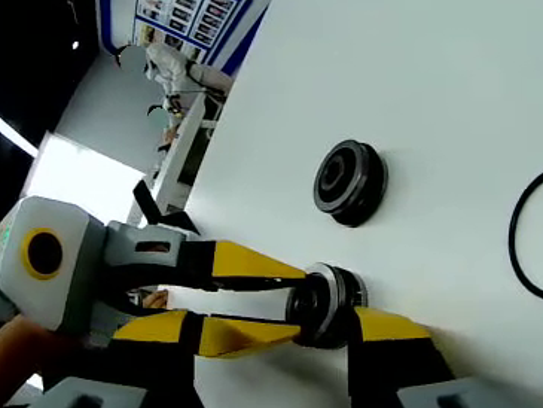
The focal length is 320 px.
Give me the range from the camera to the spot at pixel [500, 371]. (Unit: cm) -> The spot at pixel [500, 371] sits about 6.7cm away.
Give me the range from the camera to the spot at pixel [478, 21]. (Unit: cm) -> The spot at pixel [478, 21] sits about 11.4cm away.
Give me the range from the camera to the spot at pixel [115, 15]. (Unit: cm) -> The spot at pixel [115, 15] sits about 295.8cm away.
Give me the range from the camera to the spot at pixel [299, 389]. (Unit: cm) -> The spot at pixel [299, 389] sits about 14.7cm away.
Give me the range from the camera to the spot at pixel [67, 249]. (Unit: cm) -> The spot at pixel [67, 249] sits about 13.4cm away.
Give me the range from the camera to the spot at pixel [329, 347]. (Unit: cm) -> The spot at pixel [329, 347] sits about 13.4cm away.
